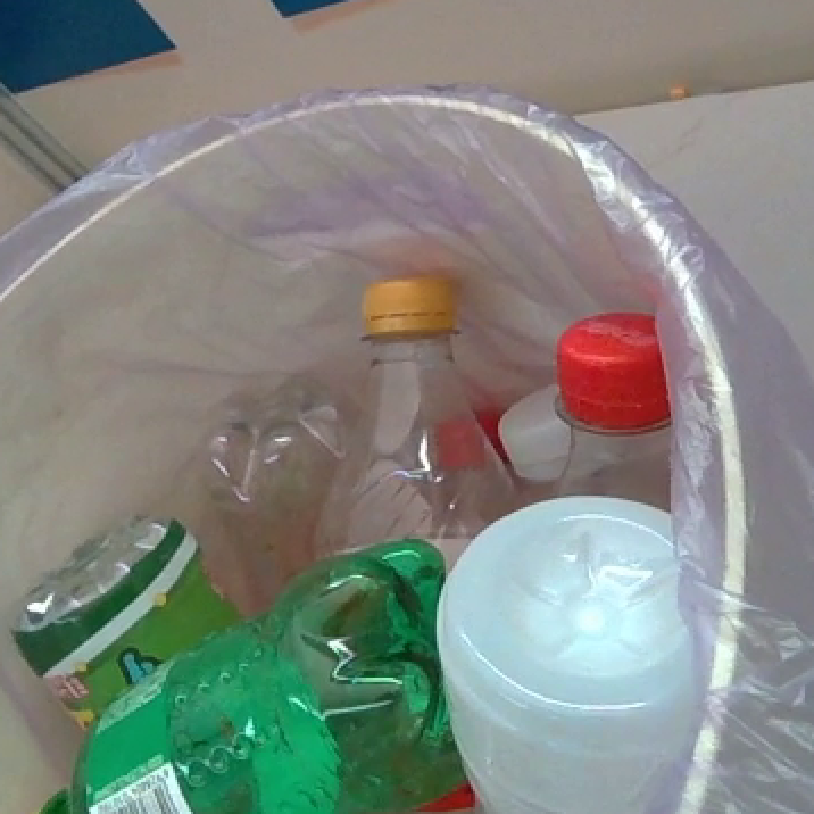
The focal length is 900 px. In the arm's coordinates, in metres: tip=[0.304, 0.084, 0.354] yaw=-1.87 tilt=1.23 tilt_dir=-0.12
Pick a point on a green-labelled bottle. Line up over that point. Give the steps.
Green-labelled bottle: at (301, 724)
Where the gripper would land: (625, 771)
Gap right in the picture ≈ -0.082 m
Gap up in the picture ≈ 0.025 m
Picture right, in the arm's axes = (cos(yaw), sin(yaw)) = (cos(-1.87), sin(-1.87)) = (-0.295, -0.956)
Picture up, in the arm's axes = (-sin(yaw), cos(yaw)) = (0.956, -0.295)
Move = gap right * picture right + gap up * picture up = -0.082 * (-0.295, -0.956) + 0.025 * (0.956, -0.295) = (0.048, 0.071) m
Goal = tip + move = (0.304, 0.084) + (0.048, 0.071) = (0.352, 0.155) m
Distance to move = sqrt(0.048^2 + 0.071^2) = 0.086 m
Lined up already (within 0.02 m)? 0.086 >= 0.02, so no
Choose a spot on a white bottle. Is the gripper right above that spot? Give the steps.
White bottle: at (565, 637)
Where the gripper would land: (625, 771)
Gap right in the picture ≈ -0.006 m
Gap up in the picture ≈ 0.021 m
Picture right, in the arm's axes = (cos(yaw), sin(yaw)) = (cos(-1.87), sin(-1.87)) = (-0.295, -0.956)
Picture up, in the arm's axes = (-sin(yaw), cos(yaw)) = (0.956, -0.295)
Move = gap right * picture right + gap up * picture up = -0.006 * (-0.295, -0.956) + 0.021 * (0.956, -0.295) = (0.022, 0.000) m
Goal = tip + move = (0.304, 0.084) + (0.022, 0.000) = (0.326, 0.084) m
Distance to move = sqrt(0.022^2 + 0.000^2) = 0.022 m
Lined up (within 0.02 m)? 0.022 >= 0.02, so no
